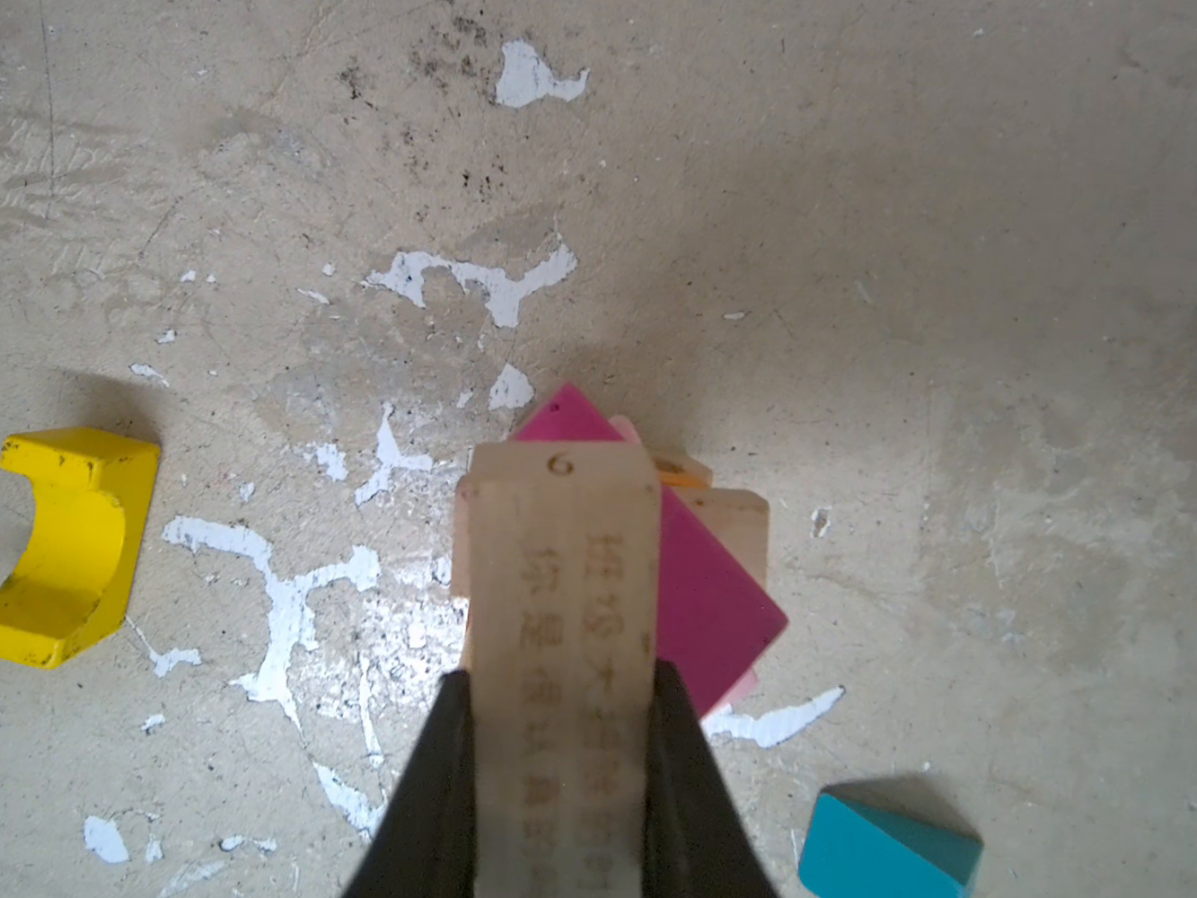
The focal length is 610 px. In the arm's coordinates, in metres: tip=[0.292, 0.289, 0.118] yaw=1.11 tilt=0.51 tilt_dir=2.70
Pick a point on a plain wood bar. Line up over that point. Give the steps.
Plain wood bar: at (559, 555)
Spot straight below the gripper: (537, 710)
Offset right in the image ≈ 0.004 m
Offset up in the image ≈ 0.026 m
Image right, in the arm's axes = (cos(yaw), sin(yaw)) = (cos(1.11), sin(1.11)) = (0.445, 0.896)
Image up, in the arm's axes = (-sin(yaw), cos(yaw)) = (-0.896, 0.445)
Move = offset right × image right + offset up × image up = 0.004 × (0.445, 0.896) + 0.026 × (-0.896, 0.445) = (-0.022, 0.015) m
Goal = tip + move = (0.292, 0.289) + (-0.022, 0.015) = (0.270, 0.304) m
Distance to move = √((-0.022)² + 0.015²) = 0.027 m
Lined up to begin with (within 0.02 m)? 0.027 ≥ 0.02, so no
